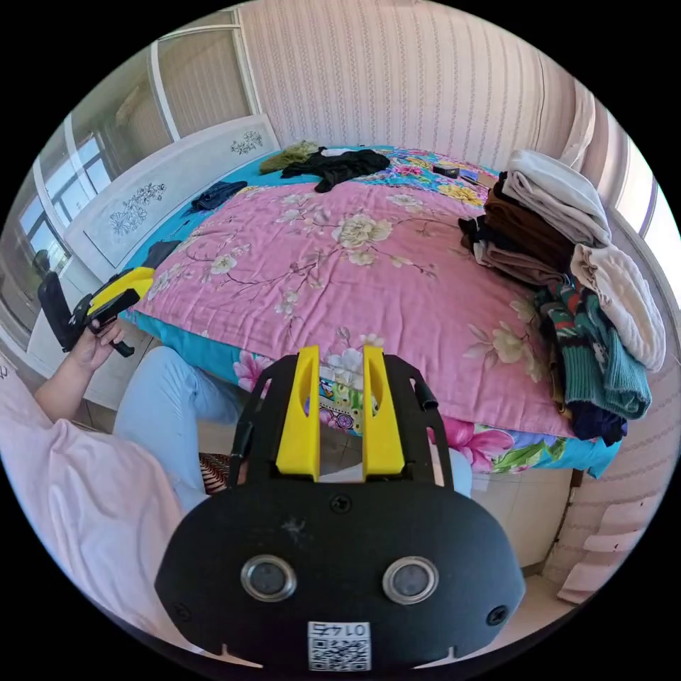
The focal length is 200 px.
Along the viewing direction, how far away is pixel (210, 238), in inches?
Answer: 21.6 inches
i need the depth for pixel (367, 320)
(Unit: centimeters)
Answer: 34.0 centimeters
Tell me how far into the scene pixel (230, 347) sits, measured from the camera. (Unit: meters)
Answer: 0.359 meters
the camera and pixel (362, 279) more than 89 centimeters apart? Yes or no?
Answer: No
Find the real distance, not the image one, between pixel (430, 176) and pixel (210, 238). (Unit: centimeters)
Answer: 98.7 centimeters
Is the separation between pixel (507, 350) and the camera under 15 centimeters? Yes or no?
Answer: No
